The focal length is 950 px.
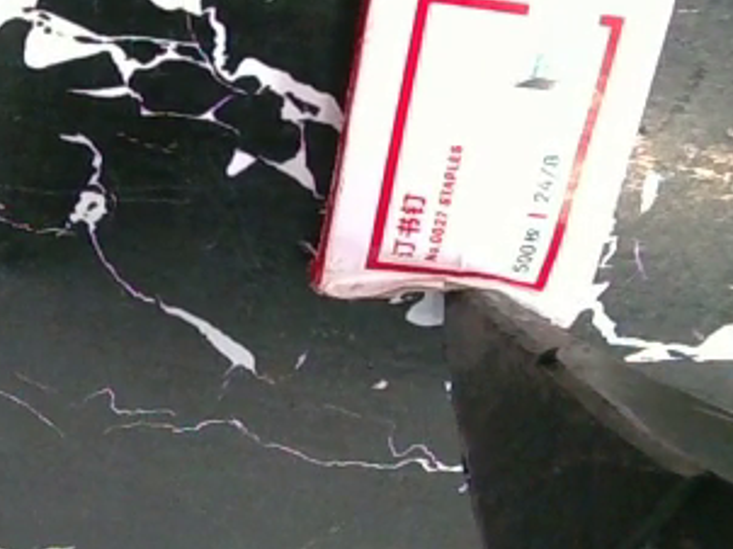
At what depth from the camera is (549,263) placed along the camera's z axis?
146 mm

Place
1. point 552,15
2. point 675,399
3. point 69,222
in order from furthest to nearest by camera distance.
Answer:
1. point 69,222
2. point 552,15
3. point 675,399

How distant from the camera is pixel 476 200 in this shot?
138 mm

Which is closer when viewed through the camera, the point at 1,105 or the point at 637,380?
the point at 637,380

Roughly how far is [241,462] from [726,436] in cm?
9.8

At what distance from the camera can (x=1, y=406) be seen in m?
0.165

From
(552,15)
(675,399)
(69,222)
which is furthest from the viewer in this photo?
(69,222)

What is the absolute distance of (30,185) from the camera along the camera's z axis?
0.145m

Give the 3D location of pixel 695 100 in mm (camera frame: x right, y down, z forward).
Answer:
(47, -26, 144)

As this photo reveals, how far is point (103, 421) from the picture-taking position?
0.548 ft

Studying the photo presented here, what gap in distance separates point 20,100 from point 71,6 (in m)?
0.017

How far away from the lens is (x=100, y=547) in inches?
7.13

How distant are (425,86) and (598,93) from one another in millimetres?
23

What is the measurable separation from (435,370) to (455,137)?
0.047 metres

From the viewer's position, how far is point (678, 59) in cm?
14.1

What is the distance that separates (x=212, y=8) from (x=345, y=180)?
0.104ft

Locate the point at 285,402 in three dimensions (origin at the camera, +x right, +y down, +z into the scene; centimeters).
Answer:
(-1.4, 2.2, 16.6)

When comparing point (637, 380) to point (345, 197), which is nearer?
point (637, 380)

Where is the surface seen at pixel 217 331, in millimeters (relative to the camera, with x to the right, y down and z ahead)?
(-25, 10, 159)

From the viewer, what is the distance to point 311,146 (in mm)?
144

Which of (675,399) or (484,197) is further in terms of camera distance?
(484,197)

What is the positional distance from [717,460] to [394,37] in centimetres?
6.7

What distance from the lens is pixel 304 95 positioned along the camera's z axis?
140 mm
